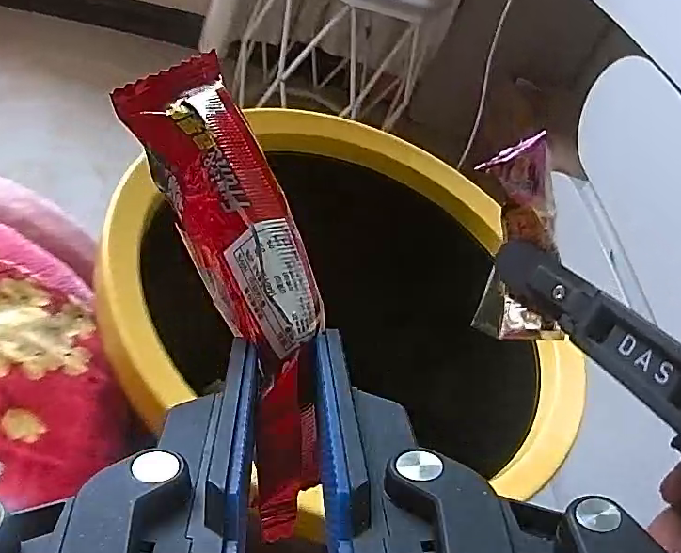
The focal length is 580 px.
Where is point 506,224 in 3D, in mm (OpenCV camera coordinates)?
(69, -21, 234)

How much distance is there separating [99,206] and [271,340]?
37.37 inches

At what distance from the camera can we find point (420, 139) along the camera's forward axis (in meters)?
1.432

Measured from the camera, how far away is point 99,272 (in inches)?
9.08

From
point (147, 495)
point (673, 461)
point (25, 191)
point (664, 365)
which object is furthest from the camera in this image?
point (673, 461)

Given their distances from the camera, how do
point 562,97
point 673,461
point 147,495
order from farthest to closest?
point 562,97 → point 673,461 → point 147,495

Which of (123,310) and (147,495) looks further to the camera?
(123,310)

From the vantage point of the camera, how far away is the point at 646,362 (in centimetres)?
14.5

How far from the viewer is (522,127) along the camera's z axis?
1.074 m

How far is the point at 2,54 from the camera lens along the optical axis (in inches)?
43.68

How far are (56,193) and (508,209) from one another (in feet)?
3.005

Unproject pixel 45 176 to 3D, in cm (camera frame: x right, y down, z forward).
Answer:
(-53.7, -17.7, 95.3)

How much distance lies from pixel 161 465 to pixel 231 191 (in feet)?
0.196

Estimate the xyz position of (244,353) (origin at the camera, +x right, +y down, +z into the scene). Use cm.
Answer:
(-1.9, 1.5, 11.2)

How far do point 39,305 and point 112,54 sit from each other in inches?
47.70

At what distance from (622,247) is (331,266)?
1.280ft

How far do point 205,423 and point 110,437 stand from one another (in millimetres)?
166

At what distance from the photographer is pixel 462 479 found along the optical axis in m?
0.081

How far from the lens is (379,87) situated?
4.014 ft

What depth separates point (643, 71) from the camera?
0.602 meters

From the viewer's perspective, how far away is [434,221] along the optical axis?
0.393 meters

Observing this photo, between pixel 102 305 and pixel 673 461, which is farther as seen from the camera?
pixel 673 461

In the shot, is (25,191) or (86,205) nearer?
(25,191)
